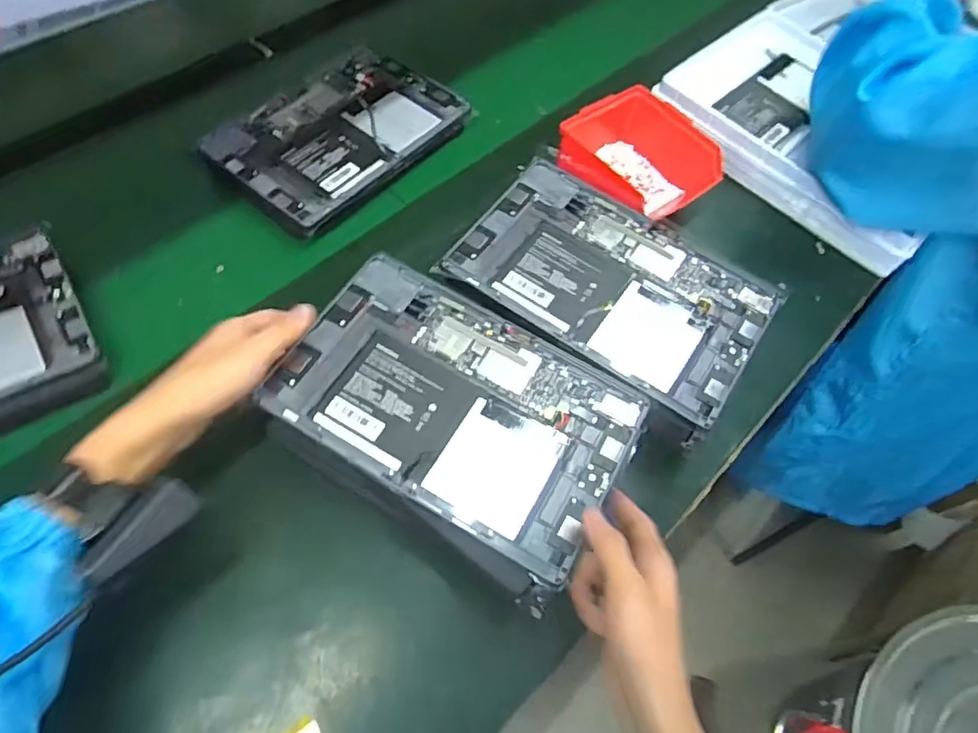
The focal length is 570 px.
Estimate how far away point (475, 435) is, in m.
0.415
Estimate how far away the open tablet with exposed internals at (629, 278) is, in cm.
49.1
